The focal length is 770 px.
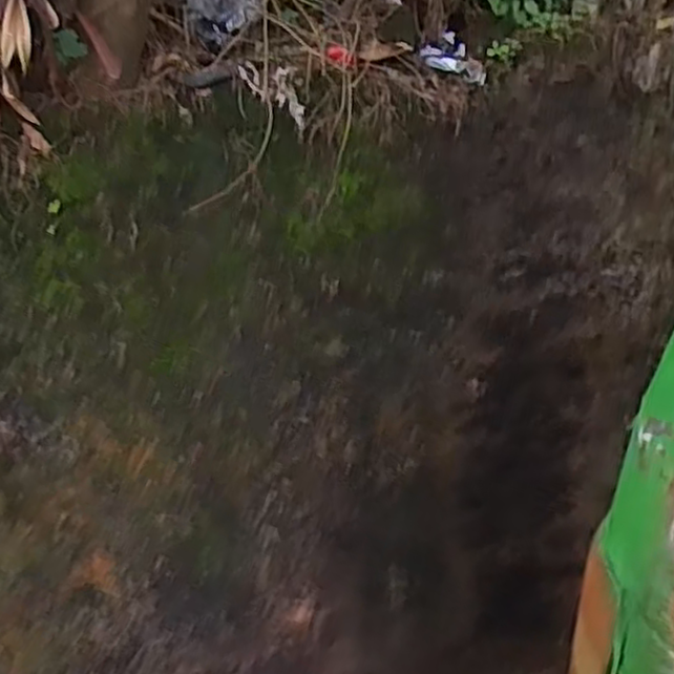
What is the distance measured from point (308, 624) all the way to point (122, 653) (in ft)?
1.18

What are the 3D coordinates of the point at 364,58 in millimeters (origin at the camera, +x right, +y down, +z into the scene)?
(42, -431, 1191)

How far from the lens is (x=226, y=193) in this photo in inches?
44.17

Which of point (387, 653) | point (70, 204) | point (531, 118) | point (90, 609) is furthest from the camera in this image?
point (387, 653)

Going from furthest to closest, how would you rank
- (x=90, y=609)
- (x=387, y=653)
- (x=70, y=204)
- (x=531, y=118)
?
(x=387, y=653) > (x=531, y=118) > (x=90, y=609) > (x=70, y=204)

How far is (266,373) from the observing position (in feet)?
4.09

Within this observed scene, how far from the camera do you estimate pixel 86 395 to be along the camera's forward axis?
1115 mm

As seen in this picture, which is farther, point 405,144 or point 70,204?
point 405,144

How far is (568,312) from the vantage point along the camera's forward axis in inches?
60.36

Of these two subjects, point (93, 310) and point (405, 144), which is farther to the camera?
point (405, 144)

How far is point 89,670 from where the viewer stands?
125.7cm

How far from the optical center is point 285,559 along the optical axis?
4.566ft

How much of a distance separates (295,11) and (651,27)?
2.213 ft

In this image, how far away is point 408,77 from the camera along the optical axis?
49.26 inches

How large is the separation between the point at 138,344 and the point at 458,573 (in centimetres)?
87.1

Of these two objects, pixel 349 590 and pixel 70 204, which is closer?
pixel 70 204

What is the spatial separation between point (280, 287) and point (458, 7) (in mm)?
580

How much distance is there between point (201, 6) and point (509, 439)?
992mm

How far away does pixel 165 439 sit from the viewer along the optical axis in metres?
1.20

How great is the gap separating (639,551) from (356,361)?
0.87m

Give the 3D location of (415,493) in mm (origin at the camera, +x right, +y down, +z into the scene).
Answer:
(150, 303, 1496)

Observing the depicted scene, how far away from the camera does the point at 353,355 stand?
1.32 meters

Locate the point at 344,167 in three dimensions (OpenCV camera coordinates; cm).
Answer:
(1.2, -26.5, 120.4)
